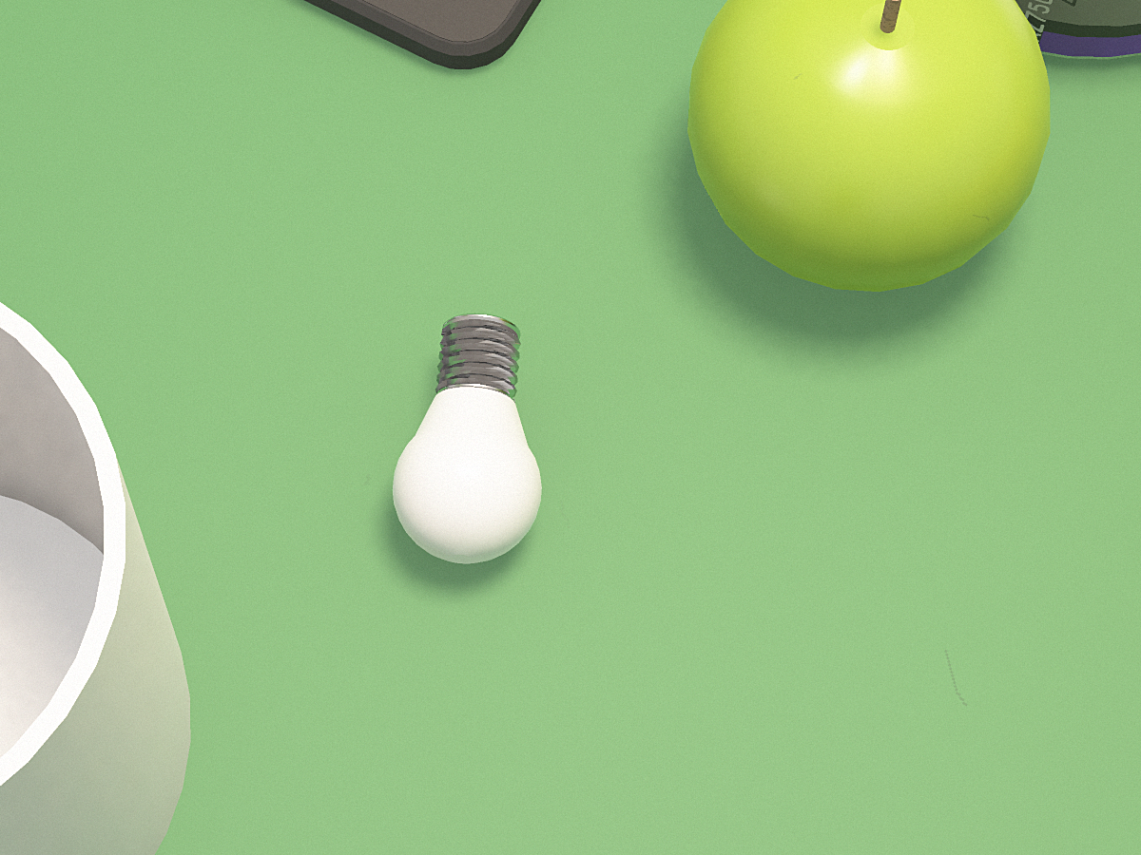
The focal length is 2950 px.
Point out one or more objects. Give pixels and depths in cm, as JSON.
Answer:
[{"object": "bulb", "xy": [470, 450], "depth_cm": 48.4}]

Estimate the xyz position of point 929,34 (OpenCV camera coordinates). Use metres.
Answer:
(0.058, -0.064, 0.479)

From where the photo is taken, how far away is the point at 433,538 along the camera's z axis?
487mm

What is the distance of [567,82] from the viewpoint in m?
0.54

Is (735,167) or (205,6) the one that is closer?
(735,167)

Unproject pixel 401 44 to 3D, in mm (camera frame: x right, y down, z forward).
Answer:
(-31, -70, 538)

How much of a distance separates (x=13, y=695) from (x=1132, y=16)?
0.749 feet

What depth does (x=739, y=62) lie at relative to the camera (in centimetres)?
48.6

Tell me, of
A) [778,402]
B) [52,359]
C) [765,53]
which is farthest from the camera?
[778,402]

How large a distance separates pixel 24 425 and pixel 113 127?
0.09 metres

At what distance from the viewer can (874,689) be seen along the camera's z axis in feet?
1.63

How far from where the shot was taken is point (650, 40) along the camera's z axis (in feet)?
1.78

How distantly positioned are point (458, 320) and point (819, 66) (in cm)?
7.5

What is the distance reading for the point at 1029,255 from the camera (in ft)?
1.73

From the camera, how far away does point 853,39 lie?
479 millimetres

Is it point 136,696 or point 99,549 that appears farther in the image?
point 99,549

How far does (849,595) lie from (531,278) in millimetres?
80

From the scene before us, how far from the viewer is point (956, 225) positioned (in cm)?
48.7
